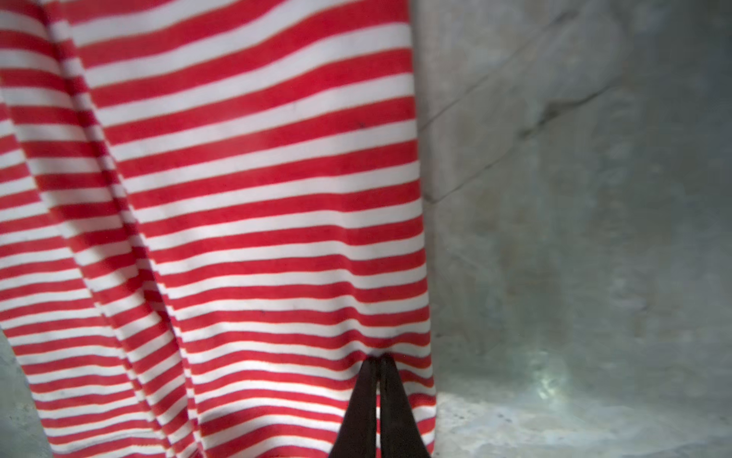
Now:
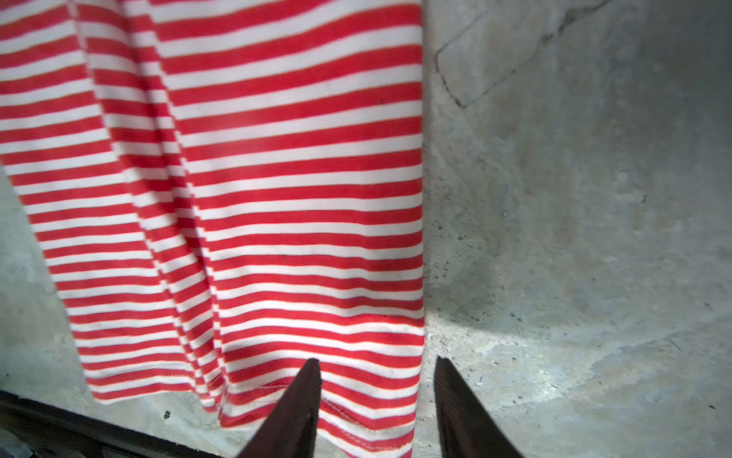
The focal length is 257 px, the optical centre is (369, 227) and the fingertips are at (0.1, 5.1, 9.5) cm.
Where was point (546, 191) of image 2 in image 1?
[532, 292]
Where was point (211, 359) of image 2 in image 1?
[184, 434]
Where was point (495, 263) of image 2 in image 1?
[478, 362]
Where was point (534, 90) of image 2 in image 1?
[513, 187]
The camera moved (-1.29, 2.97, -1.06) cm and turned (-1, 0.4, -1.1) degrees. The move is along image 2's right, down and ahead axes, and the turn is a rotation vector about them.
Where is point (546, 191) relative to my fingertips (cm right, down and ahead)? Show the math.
In image 1: (532, 292)
Lens distortion: small
Without the rotation = (532, 292) rotated by (1, -0.4, 1.1) degrees = (528, 290)
Shift in y = 290 - 191 = 99 px
Pixels from centre = 290 - 227 = 63 px
Depth = (focal length · move down - pixels from centre · move ahead) / shift = (257 · 2.97 - 63 · (-1.06)) / 99 = (763.29 - (-66.78)) / 99 = 830.07 / 99 = 8.4 cm
Right of the camera = (x - centre x) · depth / focal length = (546 - 369) · 8.4 / 257 = 5.8 cm
Down from the camera = (y - centre y) · depth / focal length = (191 - 227) · 8.4 / 257 = -1.2 cm
Offset = (right, down, depth) - fingertips = (5.8, -1.2, 8.4) - (0.1, 5.1, 9.5) = (5.7, -6.3, -1.1) cm
Between the fingers? no
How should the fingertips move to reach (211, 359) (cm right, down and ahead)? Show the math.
In image 1: (184, 434)
Lens distortion: small
Without the rotation = (184, 434) rotated by (1, -0.4, 1.1) degrees = (180, 424)
Shift in y = 424 - 359 = 65 px
Pixels from centre = 424 - 227 = 197 px
Depth = (focal length · move down - pixels from centre · move ahead) / shift = (257 · 2.97 - 197 · (-1.06)) / 65 = (763.29 - (-208.82)) / 65 = 972.11 / 65 = 15.0 cm
Right of the camera ≈ -9.3 cm
Down from the camera ≈ 7.2 cm
Offset = (right, down, depth) - fingertips = (-9.3, 7.2, 15.0) - (0.1, 5.1, 9.5) = (-9.4, 2.1, 5.5) cm
Between the fingers? no
